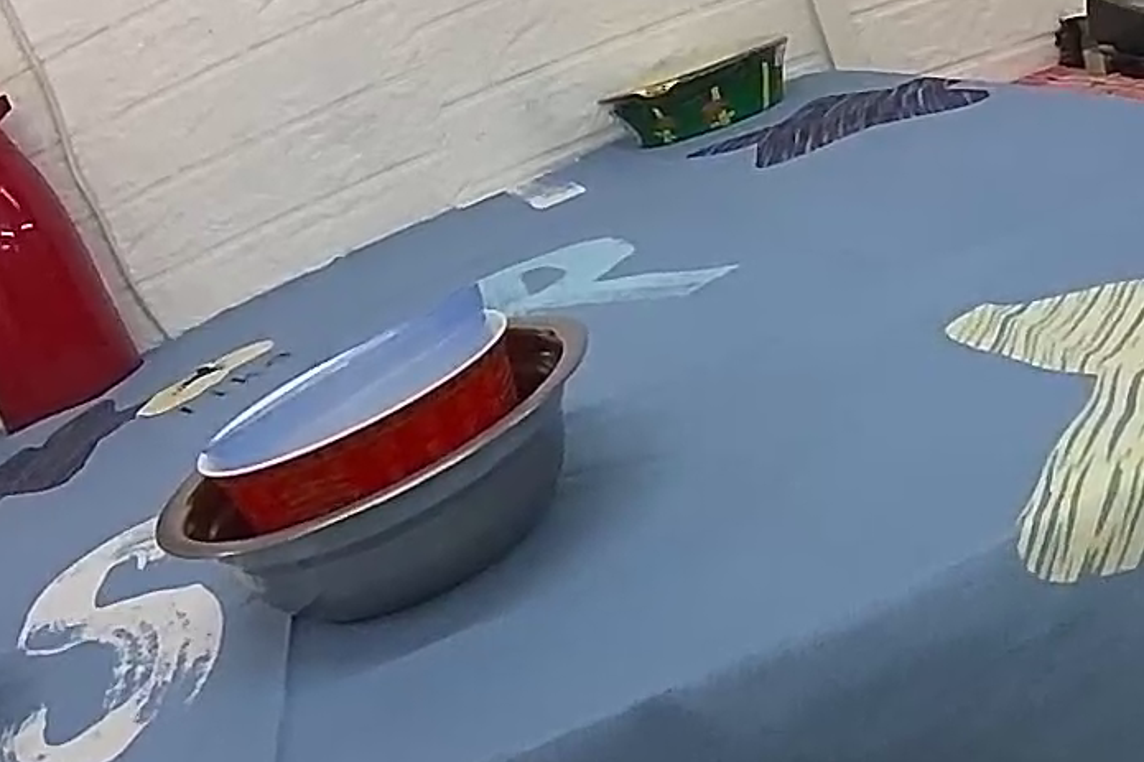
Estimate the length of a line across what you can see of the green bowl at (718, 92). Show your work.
Physical size ≈ 13.3 cm
Opposite edges: (627, 126), (783, 72)
Apparent size = sqrt((783 - 627)^2 + (126 - 72)^2) = 165 px
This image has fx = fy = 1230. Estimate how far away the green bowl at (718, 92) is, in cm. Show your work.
Depth = focal length * physical size / apparent size = 1230 * 13.3 / 165 = 99.1 cm
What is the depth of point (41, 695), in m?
0.399
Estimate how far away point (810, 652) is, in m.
0.270
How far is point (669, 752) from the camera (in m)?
0.269
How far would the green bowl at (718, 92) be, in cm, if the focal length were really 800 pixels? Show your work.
Depth = focal length * physical size / apparent size = 800 * 13.3 / 165 = 64.5 cm
